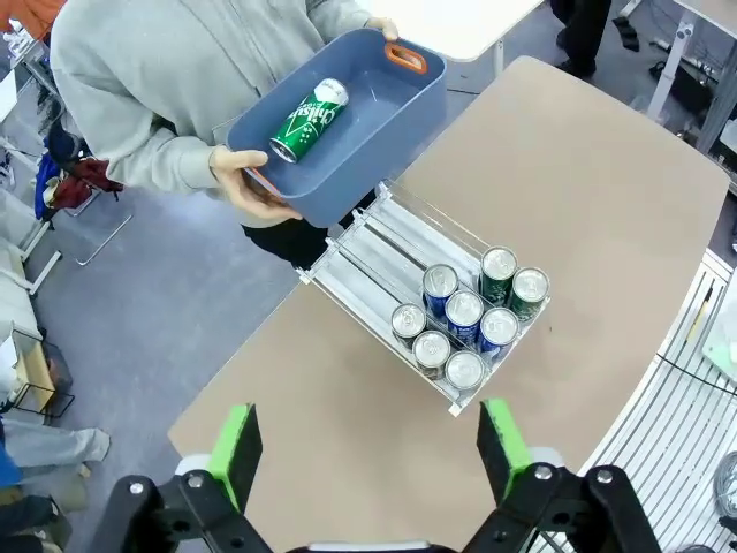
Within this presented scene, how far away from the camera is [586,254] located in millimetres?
680

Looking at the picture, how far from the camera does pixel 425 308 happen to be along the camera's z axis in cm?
69.7

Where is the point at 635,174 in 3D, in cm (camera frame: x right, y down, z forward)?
(54.5, -21.6, 71.2)

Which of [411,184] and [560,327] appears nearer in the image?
[560,327]

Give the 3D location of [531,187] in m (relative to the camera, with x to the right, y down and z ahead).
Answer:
(0.313, -0.179, 0.750)

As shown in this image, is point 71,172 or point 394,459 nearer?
point 394,459

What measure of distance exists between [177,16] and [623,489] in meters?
0.64

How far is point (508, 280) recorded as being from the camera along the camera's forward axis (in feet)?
1.84

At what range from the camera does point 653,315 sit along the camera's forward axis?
613mm

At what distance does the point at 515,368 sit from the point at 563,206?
12.65 inches

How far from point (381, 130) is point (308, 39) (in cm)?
28.4

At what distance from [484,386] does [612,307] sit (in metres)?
0.27

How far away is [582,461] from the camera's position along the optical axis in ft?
1.84

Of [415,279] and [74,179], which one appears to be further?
[74,179]

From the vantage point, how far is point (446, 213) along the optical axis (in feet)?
2.51

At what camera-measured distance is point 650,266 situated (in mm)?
644

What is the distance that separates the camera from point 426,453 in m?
0.62

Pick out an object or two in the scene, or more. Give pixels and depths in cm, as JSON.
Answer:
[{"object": "dispenser", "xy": [369, 259], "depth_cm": 76.1}]
